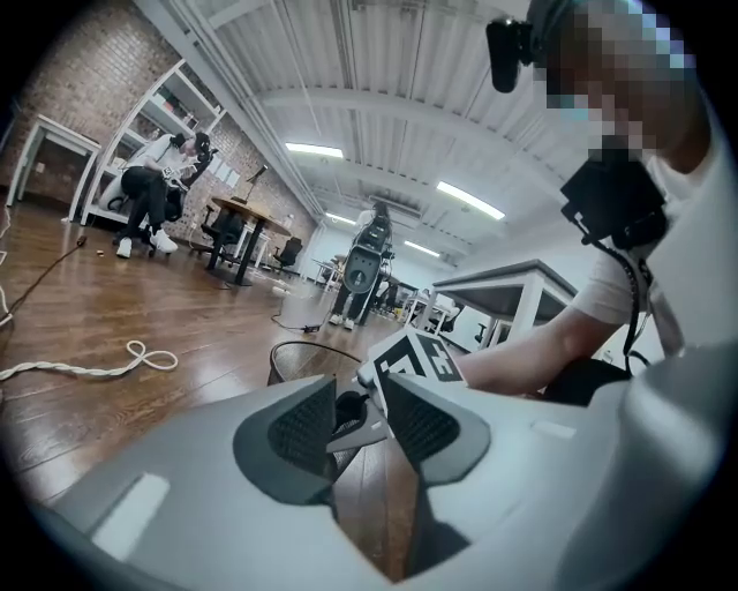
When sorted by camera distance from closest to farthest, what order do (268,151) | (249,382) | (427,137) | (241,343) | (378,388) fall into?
(378,388), (249,382), (241,343), (427,137), (268,151)

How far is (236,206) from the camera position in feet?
4.07

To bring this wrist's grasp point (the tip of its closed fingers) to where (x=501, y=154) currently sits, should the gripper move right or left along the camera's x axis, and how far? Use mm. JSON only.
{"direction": "right", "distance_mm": 1789}

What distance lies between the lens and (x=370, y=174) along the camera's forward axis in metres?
3.05

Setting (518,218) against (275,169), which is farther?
(275,169)

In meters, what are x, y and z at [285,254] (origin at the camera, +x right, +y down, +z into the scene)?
(-2.033, -0.975, 4.139)

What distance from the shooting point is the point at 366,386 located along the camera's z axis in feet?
0.58

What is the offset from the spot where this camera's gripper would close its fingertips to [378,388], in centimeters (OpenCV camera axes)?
(0.5, 4.1, 4.9)

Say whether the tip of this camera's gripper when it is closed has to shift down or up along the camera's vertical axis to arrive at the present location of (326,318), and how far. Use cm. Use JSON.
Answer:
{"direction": "down", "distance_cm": 20.9}

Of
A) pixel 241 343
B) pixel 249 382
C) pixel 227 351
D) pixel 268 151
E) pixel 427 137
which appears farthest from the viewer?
pixel 268 151

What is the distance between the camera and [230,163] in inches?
88.80

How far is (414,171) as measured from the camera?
2.72 metres

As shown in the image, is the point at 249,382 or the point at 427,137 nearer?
the point at 249,382

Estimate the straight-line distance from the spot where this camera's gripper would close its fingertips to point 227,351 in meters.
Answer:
0.71

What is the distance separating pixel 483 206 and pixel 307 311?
9.044 feet

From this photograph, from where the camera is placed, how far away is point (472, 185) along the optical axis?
2.43m

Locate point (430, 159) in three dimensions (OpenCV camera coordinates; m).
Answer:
(1.040, -2.140, 2.312)

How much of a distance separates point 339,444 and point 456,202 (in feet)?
12.74

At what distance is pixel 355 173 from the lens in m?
3.08

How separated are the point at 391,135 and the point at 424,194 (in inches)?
49.95

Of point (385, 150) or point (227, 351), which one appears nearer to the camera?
point (227, 351)

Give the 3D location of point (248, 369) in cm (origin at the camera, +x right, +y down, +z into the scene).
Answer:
(-41.3, 27.1, 51.9)

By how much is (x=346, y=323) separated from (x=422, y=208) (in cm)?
329.7

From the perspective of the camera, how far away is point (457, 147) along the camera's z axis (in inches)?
73.49

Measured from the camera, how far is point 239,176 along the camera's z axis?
8.436ft

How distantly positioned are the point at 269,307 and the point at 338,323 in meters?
0.69

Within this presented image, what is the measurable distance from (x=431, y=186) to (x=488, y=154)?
50.54 inches
